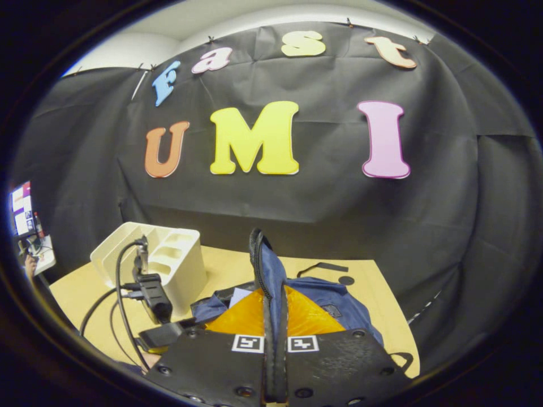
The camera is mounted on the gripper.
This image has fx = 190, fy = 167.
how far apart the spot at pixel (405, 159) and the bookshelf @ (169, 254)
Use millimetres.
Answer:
My estimate is 769 millimetres.
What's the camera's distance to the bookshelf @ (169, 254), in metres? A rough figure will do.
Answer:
That's 0.43 metres.
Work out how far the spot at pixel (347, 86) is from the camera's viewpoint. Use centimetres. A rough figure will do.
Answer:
Around 50 centimetres.
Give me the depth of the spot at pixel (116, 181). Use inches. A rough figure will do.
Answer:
It's 38 inches away.
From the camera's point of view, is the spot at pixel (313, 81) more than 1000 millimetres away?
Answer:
No
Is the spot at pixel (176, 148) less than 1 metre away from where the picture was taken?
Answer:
Yes
